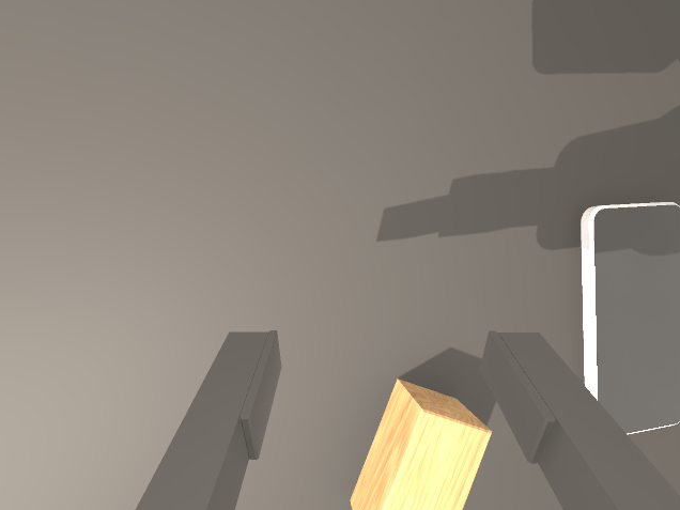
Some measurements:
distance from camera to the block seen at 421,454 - 14.6 centimetres
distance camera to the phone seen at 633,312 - 19.5 centimetres
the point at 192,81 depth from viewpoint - 15.5 centimetres
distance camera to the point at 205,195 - 15.8 centimetres
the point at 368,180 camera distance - 17.2 centimetres
